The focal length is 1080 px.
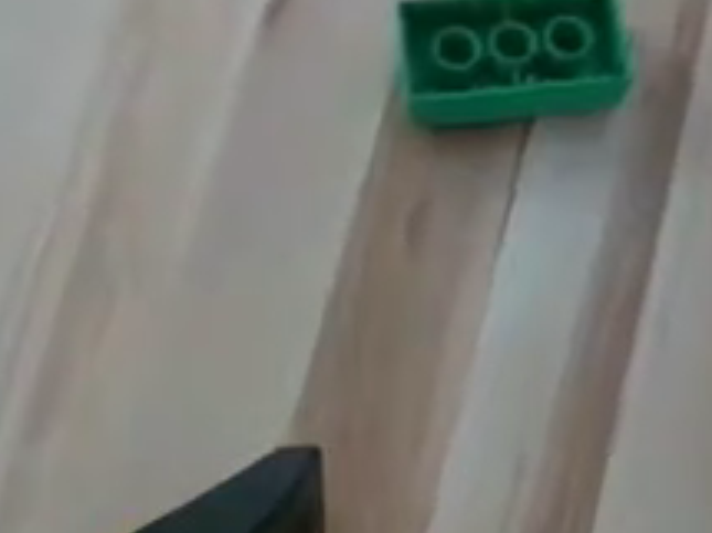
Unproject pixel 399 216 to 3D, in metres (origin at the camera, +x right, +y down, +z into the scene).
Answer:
(0.013, -0.014, 0.318)

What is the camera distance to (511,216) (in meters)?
0.316

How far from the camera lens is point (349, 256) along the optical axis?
0.315m

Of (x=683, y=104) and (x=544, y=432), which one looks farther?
(x=683, y=104)

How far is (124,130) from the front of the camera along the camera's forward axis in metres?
0.330

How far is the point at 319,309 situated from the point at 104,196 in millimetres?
71

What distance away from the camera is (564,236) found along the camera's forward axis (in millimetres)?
313

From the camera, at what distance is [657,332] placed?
0.304 metres

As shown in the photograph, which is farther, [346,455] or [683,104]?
[683,104]

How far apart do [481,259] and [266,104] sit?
0.080m

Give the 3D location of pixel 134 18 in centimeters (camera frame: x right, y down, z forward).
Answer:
(-6.6, -7.5, 33.9)

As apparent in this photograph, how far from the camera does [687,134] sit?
320 mm

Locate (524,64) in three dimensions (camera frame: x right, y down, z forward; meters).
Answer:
(0.049, -0.058, 0.308)

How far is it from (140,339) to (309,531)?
0.219 metres

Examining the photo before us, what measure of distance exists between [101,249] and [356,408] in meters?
0.087

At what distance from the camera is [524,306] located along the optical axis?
0.308m

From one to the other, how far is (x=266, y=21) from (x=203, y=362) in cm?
10.6

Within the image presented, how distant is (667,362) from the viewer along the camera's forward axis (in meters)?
0.302

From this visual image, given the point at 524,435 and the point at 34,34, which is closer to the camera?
the point at 524,435

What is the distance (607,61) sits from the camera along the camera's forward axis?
1.015 ft

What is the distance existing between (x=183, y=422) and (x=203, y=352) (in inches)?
0.80
